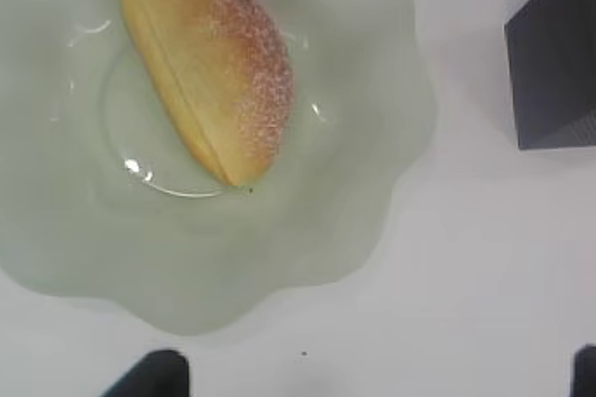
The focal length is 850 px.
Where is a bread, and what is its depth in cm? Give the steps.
Pixel: (208, 40)
Edge pixels: (154, 88), (275, 28)
Span in the image = sqrt((275 - 154)^2 + (88 - 28)^2) = 135 px
Physical span ≈ 6.1 cm
Distance = focal length * physical span / span in the image = 850 * 6.1 / 135 = 38.4 cm
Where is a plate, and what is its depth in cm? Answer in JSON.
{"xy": [42, 113], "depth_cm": 40.0}
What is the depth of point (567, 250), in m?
0.45
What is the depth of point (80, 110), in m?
0.41
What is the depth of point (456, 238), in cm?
44.4
